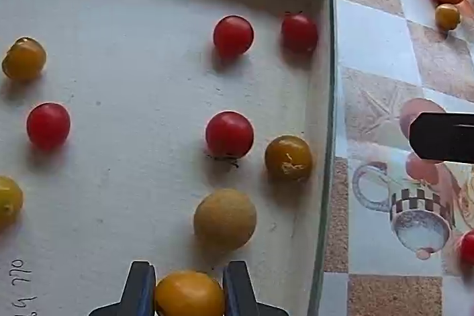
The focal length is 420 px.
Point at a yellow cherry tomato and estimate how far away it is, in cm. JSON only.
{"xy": [1, 197], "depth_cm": 16.3}
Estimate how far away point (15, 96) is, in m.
0.20
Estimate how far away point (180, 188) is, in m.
0.20
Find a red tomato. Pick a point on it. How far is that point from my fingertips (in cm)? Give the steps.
Where the fingertips would meet: pixel (188, 275), depth ≈ 13.1 cm
Red tomato: pixel (49, 122), depth ≈ 17.8 cm
Forward = object depth - fingertip depth = 17.8 - 13.1 = 4.7 cm
Right of the fingertips ≈ -6.3 cm
Down from the fingertips ≈ -5.5 cm
Distance = sqrt(forward^2 + right^2 + down^2) = sqrt(4.7^2 + (-6.3)^2 + (-5.5)^2) = 9.6 cm
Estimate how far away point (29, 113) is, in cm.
19.8
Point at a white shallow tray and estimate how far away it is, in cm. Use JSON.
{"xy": [123, 1], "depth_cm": 23.3}
